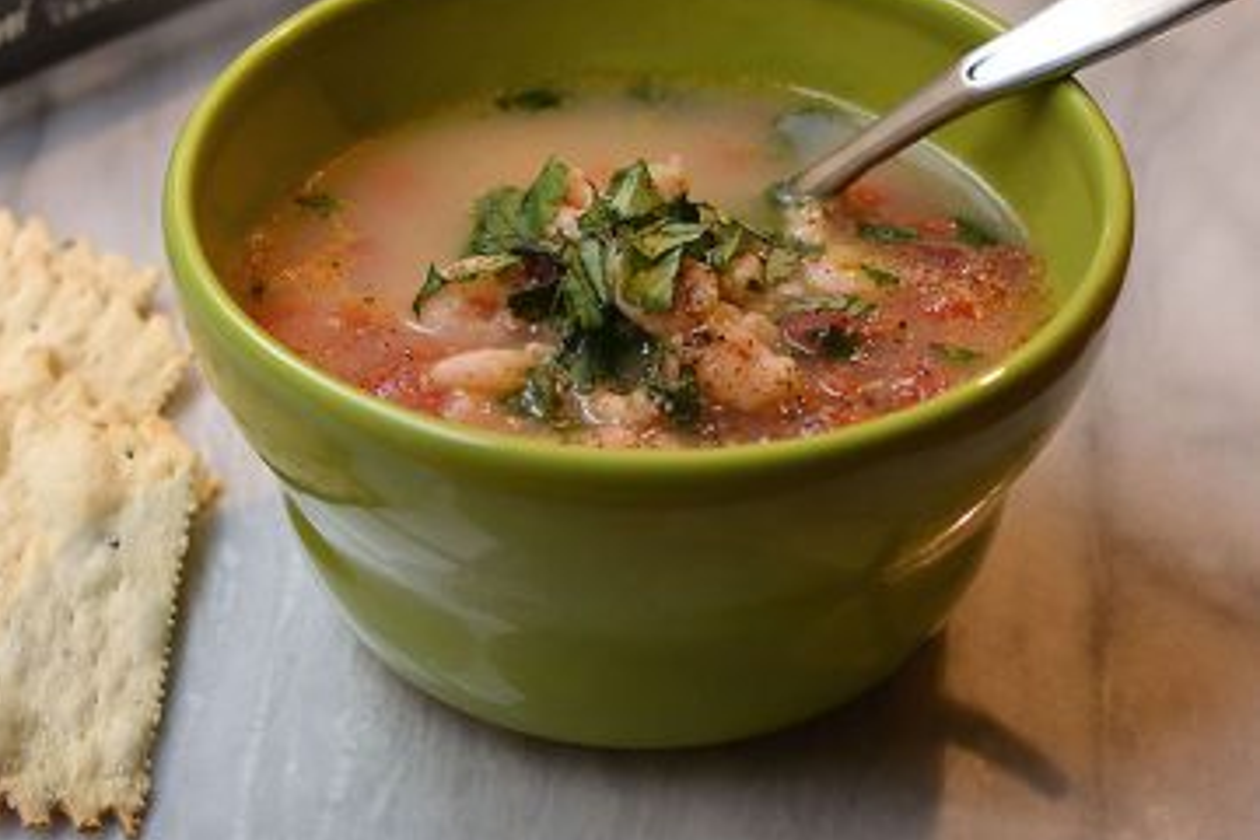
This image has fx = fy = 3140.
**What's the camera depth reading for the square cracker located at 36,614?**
45.3 centimeters

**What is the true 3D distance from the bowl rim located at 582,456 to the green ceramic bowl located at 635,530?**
1.2 centimeters

